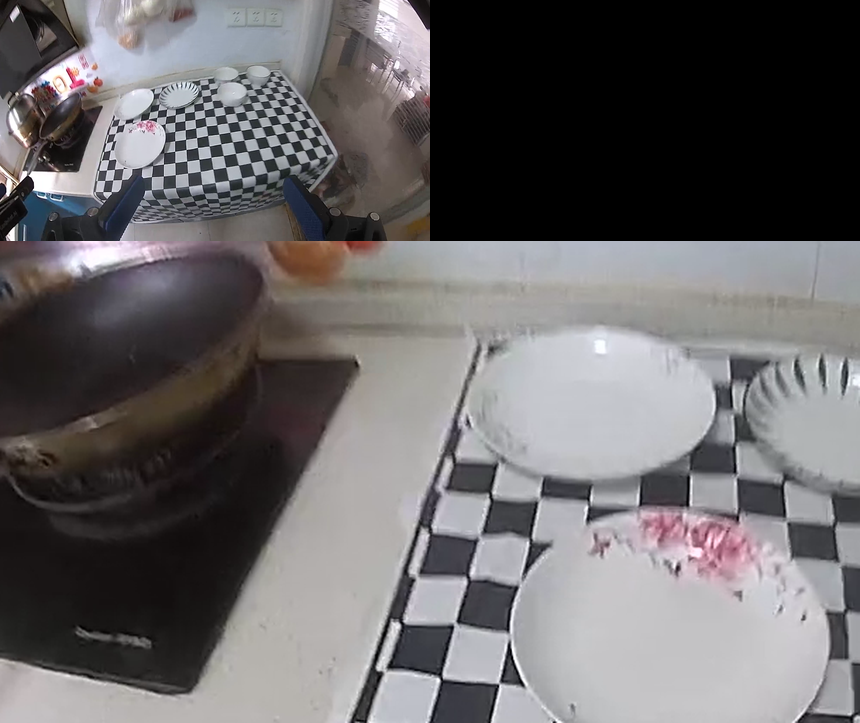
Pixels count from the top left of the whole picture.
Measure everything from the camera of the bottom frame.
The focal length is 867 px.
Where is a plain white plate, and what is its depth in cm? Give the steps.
Position in the image: (594, 421)
Edge pixels: (469, 405), (717, 405)
Apparent span = 717 - 469 = 248 px
Real span ≈ 21.7 cm
Distance = focal length · real span / apparent span = 867 · 21.7 / 248 = 75.9 cm
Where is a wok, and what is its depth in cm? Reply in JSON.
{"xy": [107, 376], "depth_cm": 76.7}
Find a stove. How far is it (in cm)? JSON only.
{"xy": [72, 580], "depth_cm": 67.5}
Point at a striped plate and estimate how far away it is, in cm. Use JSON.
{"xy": [843, 421], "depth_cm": 69.0}
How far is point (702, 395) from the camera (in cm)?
70.9
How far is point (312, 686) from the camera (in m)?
0.58
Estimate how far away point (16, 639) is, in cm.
64.1
